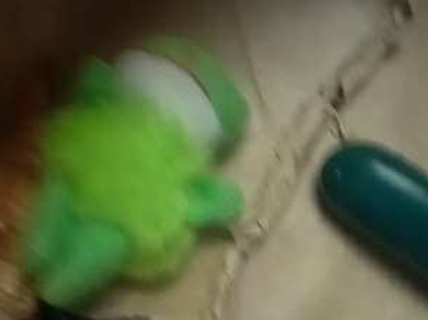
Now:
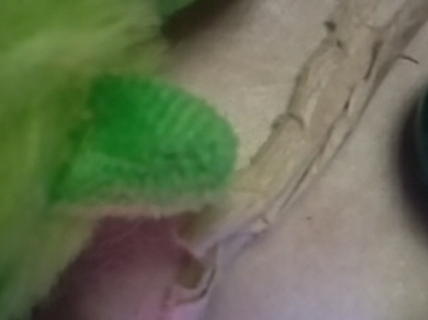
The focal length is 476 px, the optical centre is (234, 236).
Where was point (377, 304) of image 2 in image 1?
[312, 262]
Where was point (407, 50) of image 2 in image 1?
[309, 157]
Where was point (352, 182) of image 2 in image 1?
[293, 212]
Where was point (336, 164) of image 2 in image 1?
[285, 205]
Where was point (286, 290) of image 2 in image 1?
[273, 260]
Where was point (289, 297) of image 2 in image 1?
[274, 263]
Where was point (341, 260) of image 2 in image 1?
[294, 245]
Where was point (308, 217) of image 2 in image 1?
[277, 228]
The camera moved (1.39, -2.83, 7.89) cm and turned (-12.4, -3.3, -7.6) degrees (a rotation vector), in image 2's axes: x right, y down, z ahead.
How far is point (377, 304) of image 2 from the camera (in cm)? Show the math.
Match in image 1: (312, 262)
Lens distortion: small
With the camera's turn undone = (312, 262) rotated by (12.4, 3.3, 7.6) degrees = (344, 171)
Parallax in y = 171 - 304 = -133 px
Pixels from centre = 171 - 236 = -65 px
Depth = (focal length * move down - pixels from centre * move ahead) / parallax = (476 * (-2.83) - (-65) * 7.89) / (-133) = (-1347.08 - (-512.85)) / (-133) = -834.23 / (-133) = 6.3 cm
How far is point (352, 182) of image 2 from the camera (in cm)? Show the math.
Match in image 1: (293, 212)
Lens distortion: small
With the camera's turn undone = (293, 212) rotated by (12.4, 3.3, 7.6) degrees = (333, 116)
Parallax in y = 116 - 182 = -66 px
Pixels from centre = 116 - 236 = -120 px
Depth = (focal length * move down - pixels from centre * move ahead) / parallax = (476 * (-2.83) - (-120) * 7.89) / (-66) = (-1347.08 - (-946.8)) / (-66) = -400.28 / (-66) = 6.1 cm
